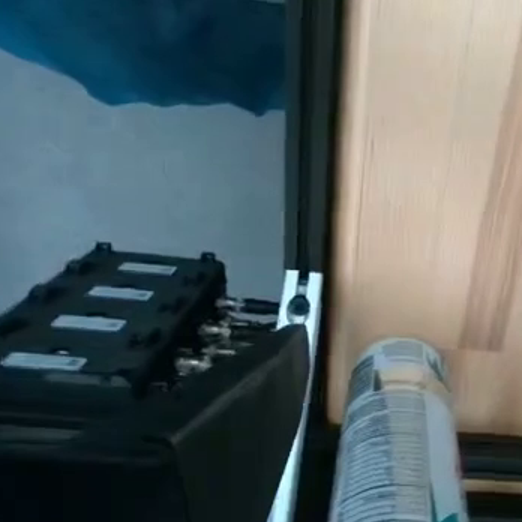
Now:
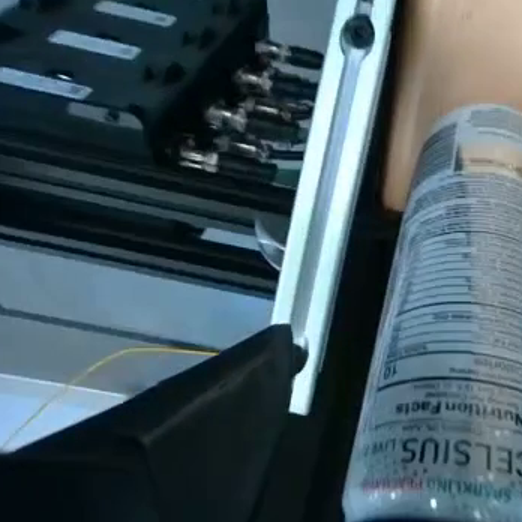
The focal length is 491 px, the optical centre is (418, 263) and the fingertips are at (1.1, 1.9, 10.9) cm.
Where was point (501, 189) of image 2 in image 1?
[407, 400]
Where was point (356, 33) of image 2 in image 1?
[297, 307]
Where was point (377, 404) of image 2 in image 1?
out of view
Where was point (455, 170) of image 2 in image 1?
[374, 390]
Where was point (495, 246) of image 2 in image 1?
[404, 442]
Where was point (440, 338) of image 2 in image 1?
[370, 513]
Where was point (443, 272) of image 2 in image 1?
[370, 466]
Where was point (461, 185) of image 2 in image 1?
[378, 401]
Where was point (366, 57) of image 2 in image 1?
[306, 321]
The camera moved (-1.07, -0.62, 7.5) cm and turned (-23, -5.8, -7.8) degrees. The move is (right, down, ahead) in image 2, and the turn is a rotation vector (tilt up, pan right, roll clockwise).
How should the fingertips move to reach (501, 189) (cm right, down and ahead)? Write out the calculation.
In image 1: (407, 400)
Lens distortion: small
With the camera's turn undone = (407, 400) rotated by (23, 5.8, 7.8) degrees = (452, 200)
Parallax in x = 452 - 501 = -49 px
Pixels from centre = 452 - 418 = 34 px
Depth = (focal length * move right - pixels from centre * move ahead) / parallax = (491 * (-1.07) - 34 * 7.5) / (-49) = (-525.37 - 255) / (-49) = -780.37 / (-49) = 15.9 cm
Right of the camera = (x - centre x) * depth / focal length = (501 - 418) * 15.9 / 491 = 2.7 cm
Down from the camera = (y - centre y) * depth / focal length = (189 - 263) * 15.9 / 491 = -2.4 cm
From the fingertips = (right, down, depth) - fingertips = (2.7, -2.4, 15.9) - (1.1, 1.9, 10.9) = (1.6, -4.3, 5.0) cm
Is that point where the fingertips would close? no
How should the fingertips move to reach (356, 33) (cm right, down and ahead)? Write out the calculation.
In image 1: (297, 307)
Lens distortion: small
With the camera's turn undone = (297, 307) rotated by (23, 5.8, 7.8) degrees = (353, 92)
Parallax in y = 92 - 33 = 59 px
Pixels from centre = 92 - 263 = -171 px
Depth = (focal length * move down - pixels from centre * move ahead) / parallax = (491 * (-0.62) - (-171) * 7.5) / 59 = (-304.42 - (-1282.5)) / 59 = 978.08 / 59 = 16.6 cm
Right of the camera = (x - centre x) * depth / focal length = (356 - 418) * 16.6 / 491 = -2.1 cm
Down from the camera = (y - centre y) * depth / focal length = (33 - 263) * 16.6 / 491 = -7.8 cm
From the fingertips = (right, down, depth) - fingertips = (-2.1, -7.8, 16.6) - (1.1, 1.9, 10.9) = (-3.2, -9.7, 5.7) cm
Is that point where the fingertips would close? no
